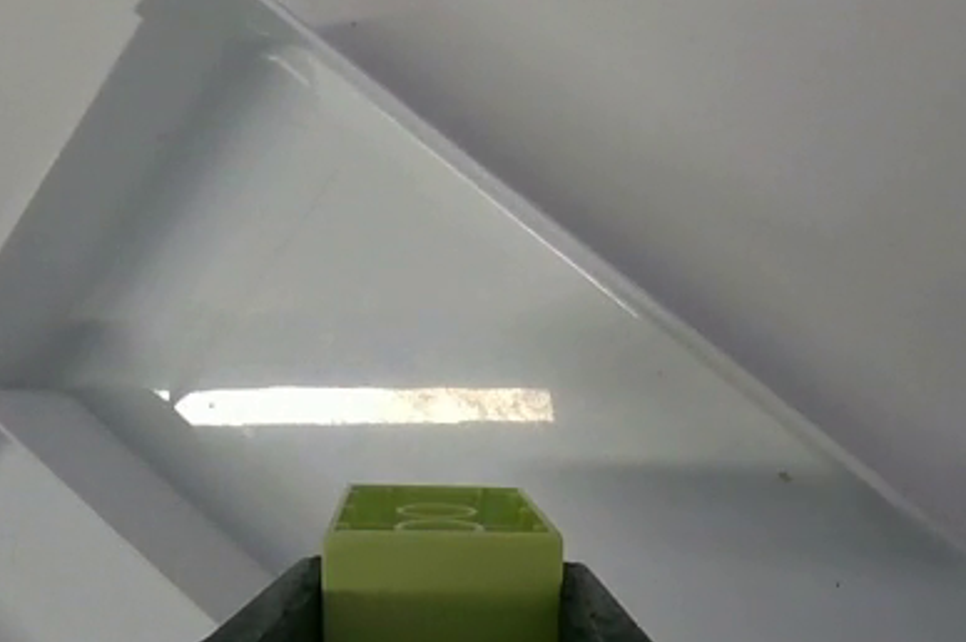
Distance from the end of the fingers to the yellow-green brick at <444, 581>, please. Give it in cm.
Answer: 1.7
